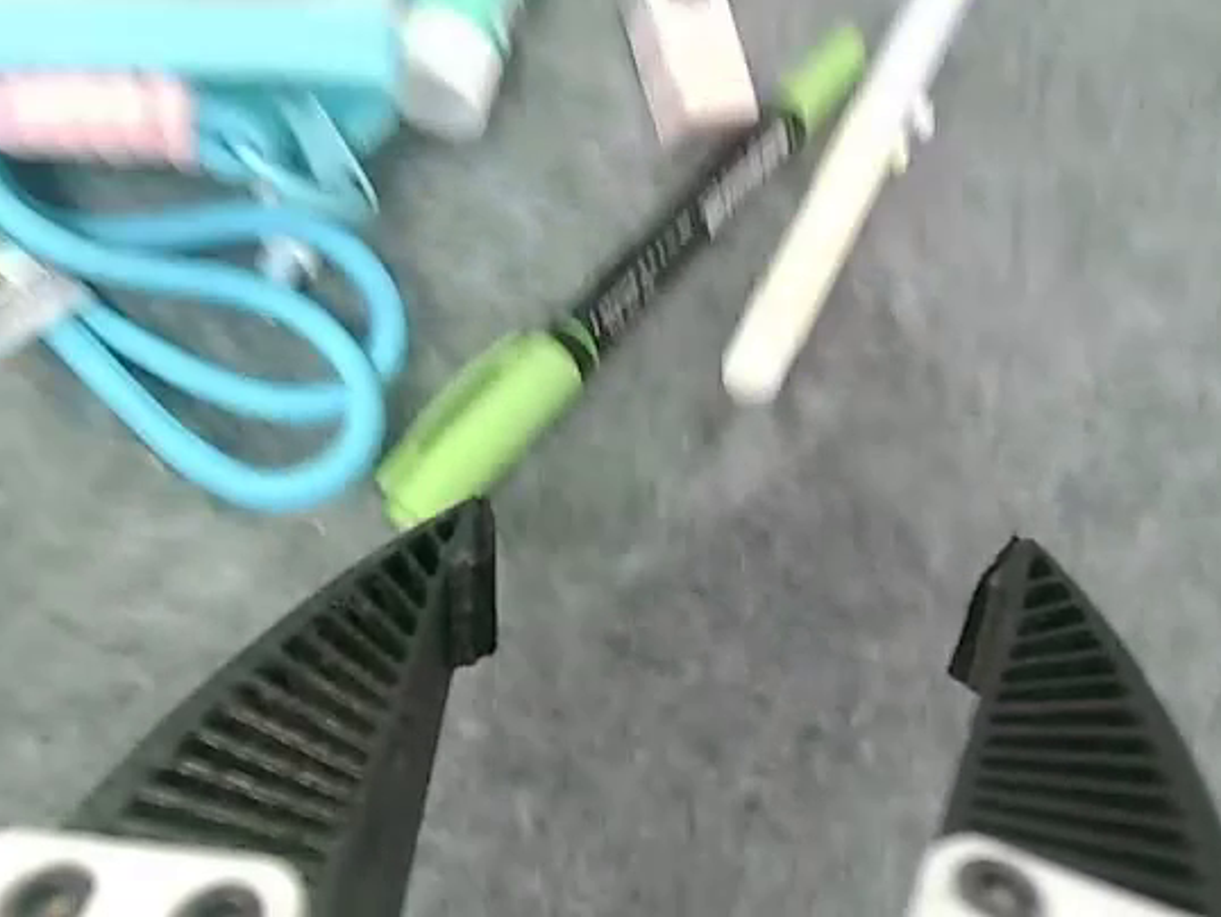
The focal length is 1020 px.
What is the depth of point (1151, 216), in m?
0.24
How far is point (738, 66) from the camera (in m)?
0.20
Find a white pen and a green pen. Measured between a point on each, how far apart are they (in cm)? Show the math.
White pen: at (863, 135), depth ≈ 21.0 cm
Green pen: at (609, 314), depth ≈ 18.6 cm
Offset across the image ≈ 6.5 cm
Depth offset = 21.0 - 18.6 = 2.4 cm
Straight-line distance = √(offset across the image² + depth offset²) = √(6.5² + 2.4²) = 6.9 cm
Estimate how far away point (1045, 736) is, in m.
0.09
